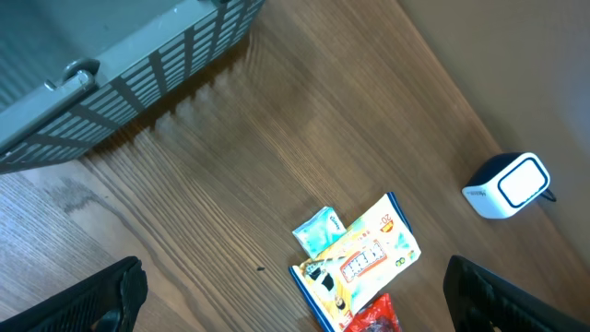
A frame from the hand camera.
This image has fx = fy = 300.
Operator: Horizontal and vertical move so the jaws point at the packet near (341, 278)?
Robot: right: 7.4cm, then down: 30.3cm
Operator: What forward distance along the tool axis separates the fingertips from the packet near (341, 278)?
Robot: about 28.5cm
